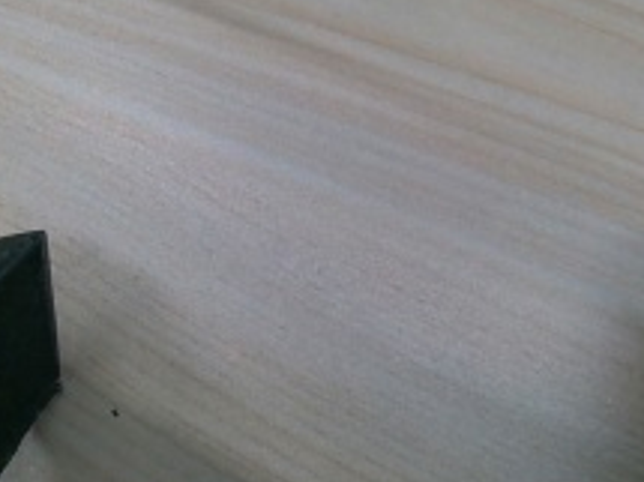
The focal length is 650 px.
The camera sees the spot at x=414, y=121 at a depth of 11.4 centimetres.
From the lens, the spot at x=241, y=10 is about 12.3 centimetres away.
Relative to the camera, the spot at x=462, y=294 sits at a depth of 10.1 centimetres.
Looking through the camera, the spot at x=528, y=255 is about 10.4 centimetres away.
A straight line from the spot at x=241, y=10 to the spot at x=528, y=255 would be 7.0 centimetres long.
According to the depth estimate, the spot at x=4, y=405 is 7.0 centimetres from the camera.
